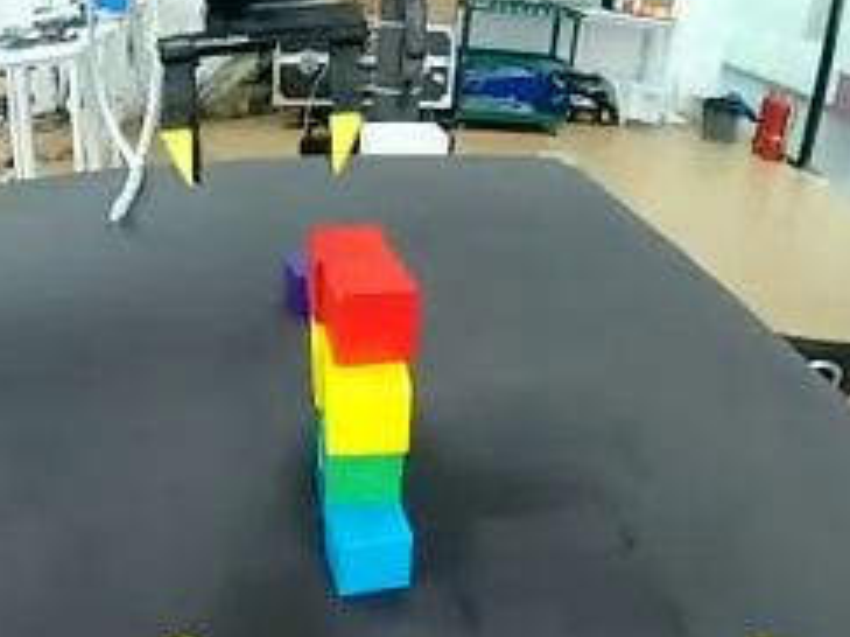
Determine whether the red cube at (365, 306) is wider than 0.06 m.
nope
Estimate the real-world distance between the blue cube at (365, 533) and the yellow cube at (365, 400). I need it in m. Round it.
0.05
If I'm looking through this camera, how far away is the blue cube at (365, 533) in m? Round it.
0.28
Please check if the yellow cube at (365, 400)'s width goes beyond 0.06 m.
nope
